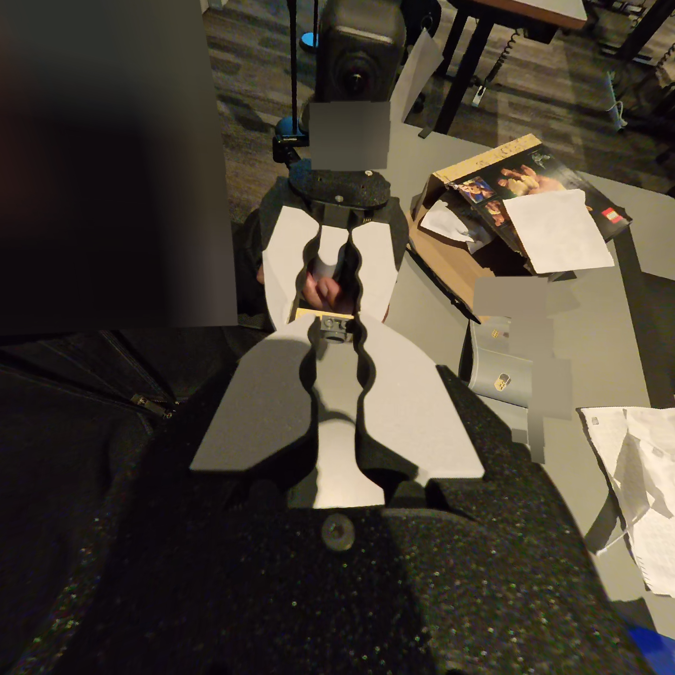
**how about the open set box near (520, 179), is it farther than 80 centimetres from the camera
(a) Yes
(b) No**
b

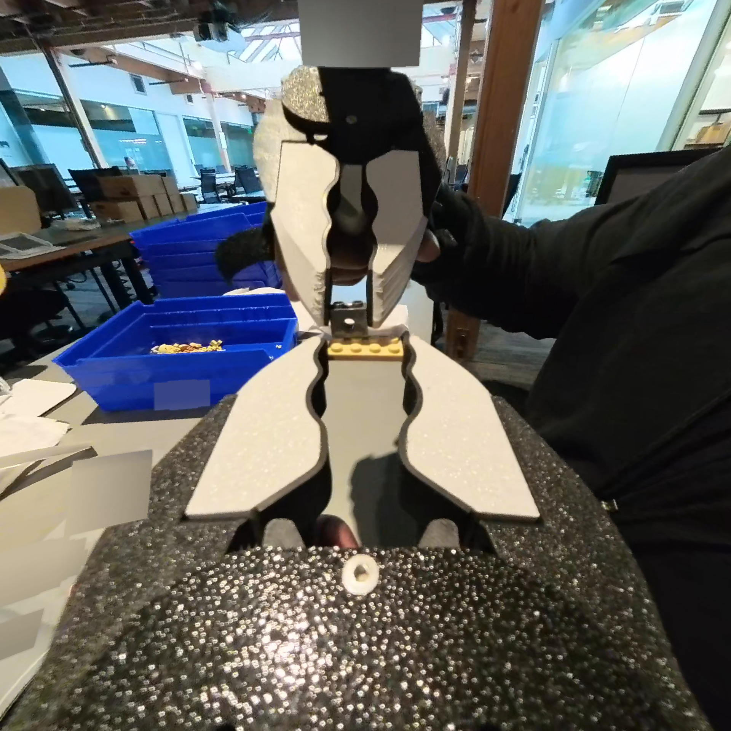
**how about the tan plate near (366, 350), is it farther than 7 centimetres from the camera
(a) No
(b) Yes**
b

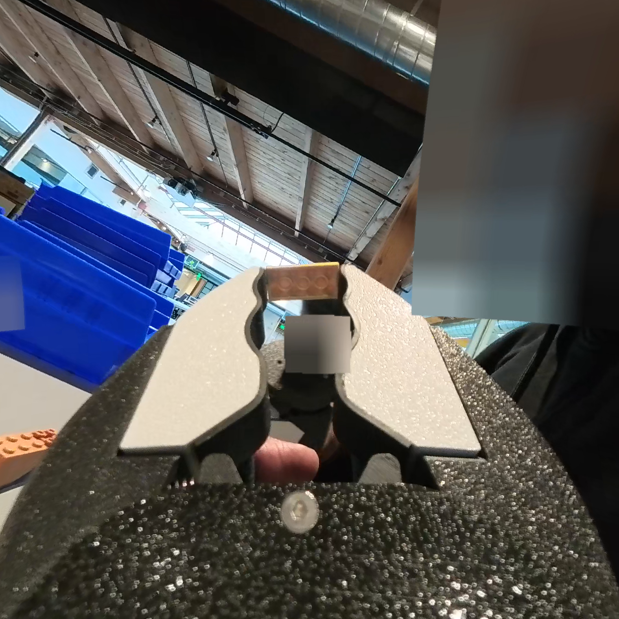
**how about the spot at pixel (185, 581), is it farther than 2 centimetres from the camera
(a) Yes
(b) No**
a

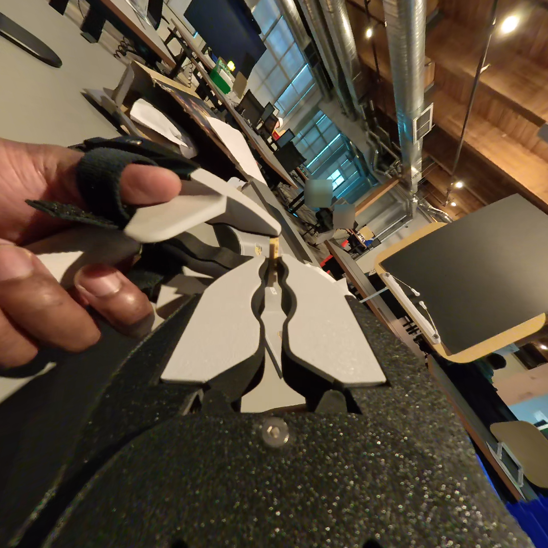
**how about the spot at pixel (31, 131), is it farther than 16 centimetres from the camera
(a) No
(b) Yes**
b

